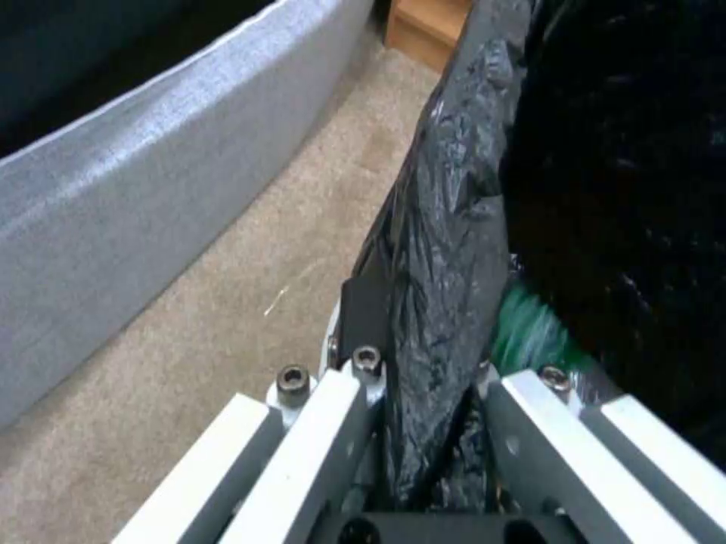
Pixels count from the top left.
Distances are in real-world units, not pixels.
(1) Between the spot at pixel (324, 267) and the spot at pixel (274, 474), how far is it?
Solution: approximately 44.1 cm
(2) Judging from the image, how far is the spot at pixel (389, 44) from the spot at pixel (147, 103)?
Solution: approximately 55.5 cm
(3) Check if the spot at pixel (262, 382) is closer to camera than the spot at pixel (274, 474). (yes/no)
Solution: no
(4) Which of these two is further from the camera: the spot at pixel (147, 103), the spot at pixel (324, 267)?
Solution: the spot at pixel (324, 267)
